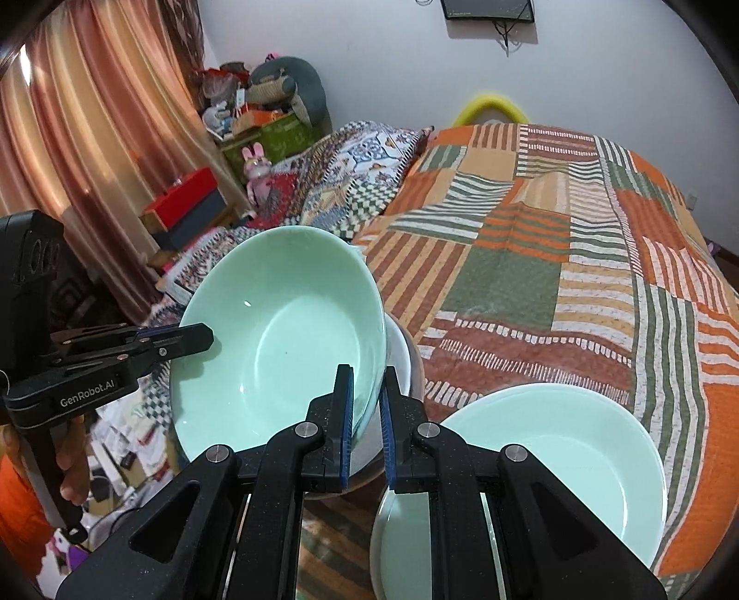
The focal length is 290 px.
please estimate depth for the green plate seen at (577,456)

12.6 centimeters

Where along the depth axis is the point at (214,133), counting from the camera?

125.7 centimeters

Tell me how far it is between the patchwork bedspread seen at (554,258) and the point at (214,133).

173.7 centimeters

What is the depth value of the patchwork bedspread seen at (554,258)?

25.9 centimeters

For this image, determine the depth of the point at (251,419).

16.2 centimeters

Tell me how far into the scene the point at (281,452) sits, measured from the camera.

6.8 centimeters

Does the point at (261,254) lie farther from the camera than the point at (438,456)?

yes

